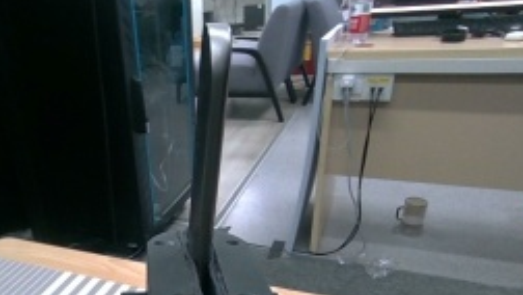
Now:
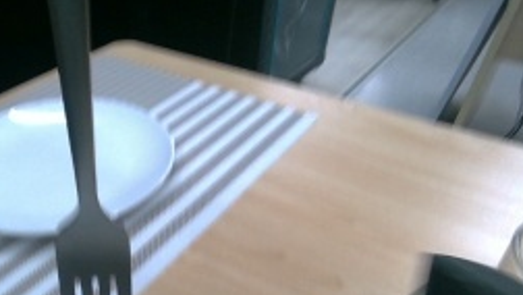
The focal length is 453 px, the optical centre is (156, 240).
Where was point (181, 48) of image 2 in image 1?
[70, 199]
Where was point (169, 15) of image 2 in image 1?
[54, 174]
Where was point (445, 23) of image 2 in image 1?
[291, 138]
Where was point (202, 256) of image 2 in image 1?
out of view
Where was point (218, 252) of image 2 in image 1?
out of view
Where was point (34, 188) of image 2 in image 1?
out of view
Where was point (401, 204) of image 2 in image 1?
out of view
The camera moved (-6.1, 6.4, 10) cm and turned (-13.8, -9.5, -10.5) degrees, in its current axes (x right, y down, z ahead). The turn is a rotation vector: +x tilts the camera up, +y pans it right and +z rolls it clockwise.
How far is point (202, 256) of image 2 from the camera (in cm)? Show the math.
Same point in image 1: out of view, so can't triangulate
Depth ≈ 31.4 cm
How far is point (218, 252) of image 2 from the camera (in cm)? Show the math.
Same point in image 1: out of view, so can't triangulate
Depth ≈ 31.7 cm
